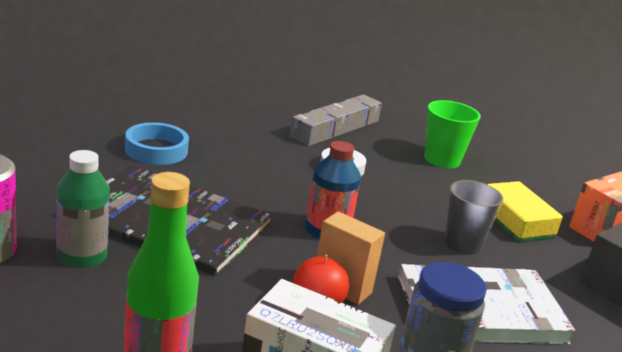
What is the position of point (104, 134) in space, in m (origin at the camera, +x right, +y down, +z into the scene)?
(-0.310, -0.062, 1.234)

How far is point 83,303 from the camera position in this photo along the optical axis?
2.864 ft

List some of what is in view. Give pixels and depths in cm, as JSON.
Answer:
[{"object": "bottle", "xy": [333, 187], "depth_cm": 102.1}]

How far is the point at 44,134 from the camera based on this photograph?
1205 millimetres

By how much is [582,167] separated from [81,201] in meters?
0.865

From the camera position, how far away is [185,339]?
0.711 metres

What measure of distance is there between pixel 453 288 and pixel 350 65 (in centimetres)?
96.5

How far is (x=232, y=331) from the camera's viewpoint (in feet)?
2.844

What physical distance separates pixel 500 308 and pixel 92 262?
0.469 metres

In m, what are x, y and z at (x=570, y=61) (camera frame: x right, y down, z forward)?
(0.609, -0.270, 1.929)

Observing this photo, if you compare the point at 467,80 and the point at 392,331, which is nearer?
the point at 392,331

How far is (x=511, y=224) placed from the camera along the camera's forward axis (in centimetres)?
113.4

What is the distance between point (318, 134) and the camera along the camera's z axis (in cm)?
130.9

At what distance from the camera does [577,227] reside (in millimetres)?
1175

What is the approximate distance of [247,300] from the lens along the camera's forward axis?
0.920 m

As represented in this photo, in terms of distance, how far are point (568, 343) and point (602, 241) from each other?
155 millimetres

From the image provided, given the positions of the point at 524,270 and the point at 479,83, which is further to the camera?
the point at 479,83

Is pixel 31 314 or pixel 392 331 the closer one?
pixel 392 331
